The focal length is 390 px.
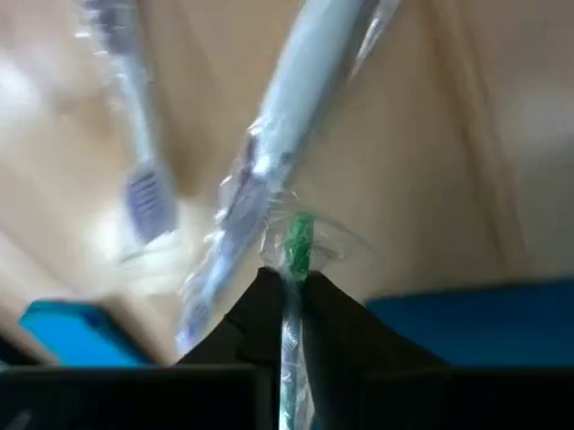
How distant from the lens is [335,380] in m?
0.071

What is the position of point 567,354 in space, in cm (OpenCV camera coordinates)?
(7.3, 3.6, 10.6)

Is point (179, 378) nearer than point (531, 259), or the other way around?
point (179, 378)

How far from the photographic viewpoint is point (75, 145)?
13.8 centimetres

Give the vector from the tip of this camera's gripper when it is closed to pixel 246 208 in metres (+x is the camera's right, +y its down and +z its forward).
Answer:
(-0.015, -0.022, 0.024)

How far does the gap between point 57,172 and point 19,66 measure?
0.044 metres

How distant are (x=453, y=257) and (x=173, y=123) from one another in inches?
4.12

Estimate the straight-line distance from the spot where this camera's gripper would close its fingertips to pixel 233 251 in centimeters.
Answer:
4.9

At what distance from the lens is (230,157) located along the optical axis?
0.418ft

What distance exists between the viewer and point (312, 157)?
12.2 centimetres

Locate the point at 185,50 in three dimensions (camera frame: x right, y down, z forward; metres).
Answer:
(-0.028, -0.046, 0.106)

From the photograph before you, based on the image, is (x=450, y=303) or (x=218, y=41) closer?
(x=218, y=41)

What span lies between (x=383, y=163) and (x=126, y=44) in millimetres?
80

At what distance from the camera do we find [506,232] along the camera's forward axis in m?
0.126

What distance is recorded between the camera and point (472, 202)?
0.122 meters

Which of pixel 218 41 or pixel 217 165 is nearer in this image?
pixel 218 41

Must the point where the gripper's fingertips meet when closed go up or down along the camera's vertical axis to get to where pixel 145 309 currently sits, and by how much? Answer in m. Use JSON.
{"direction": "down", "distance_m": 0.033}

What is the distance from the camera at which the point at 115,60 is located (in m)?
0.105

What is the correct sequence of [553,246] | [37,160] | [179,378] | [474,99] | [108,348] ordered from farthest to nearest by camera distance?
[108,348] → [37,160] → [553,246] → [474,99] → [179,378]

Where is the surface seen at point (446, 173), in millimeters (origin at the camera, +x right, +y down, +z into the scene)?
(46, -12, 117)

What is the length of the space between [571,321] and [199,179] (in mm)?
122

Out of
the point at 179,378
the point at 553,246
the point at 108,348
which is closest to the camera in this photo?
the point at 179,378

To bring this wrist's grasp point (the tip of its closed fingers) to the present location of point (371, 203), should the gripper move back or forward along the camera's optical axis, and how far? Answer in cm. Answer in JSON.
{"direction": "forward", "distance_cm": 2.0}

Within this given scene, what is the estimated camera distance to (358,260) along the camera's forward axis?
0.487 ft

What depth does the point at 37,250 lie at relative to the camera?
0.631ft

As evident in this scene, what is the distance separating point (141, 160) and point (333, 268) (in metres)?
0.082

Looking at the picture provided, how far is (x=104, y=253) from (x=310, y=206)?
110mm
